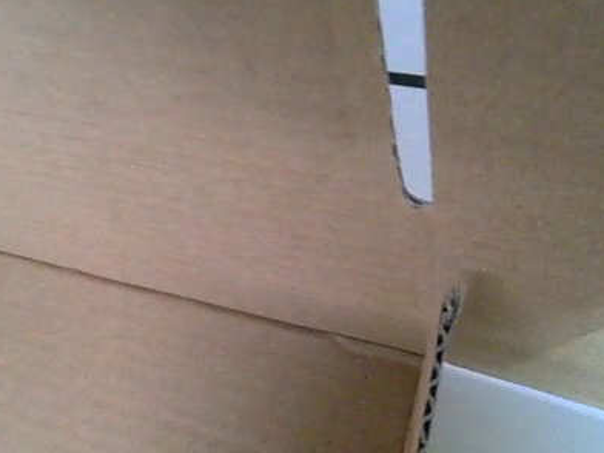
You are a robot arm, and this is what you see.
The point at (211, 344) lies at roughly 132 millimeters from the camera.
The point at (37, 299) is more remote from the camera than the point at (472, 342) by 43 millimeters.
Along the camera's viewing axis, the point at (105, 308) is 144 millimeters out.
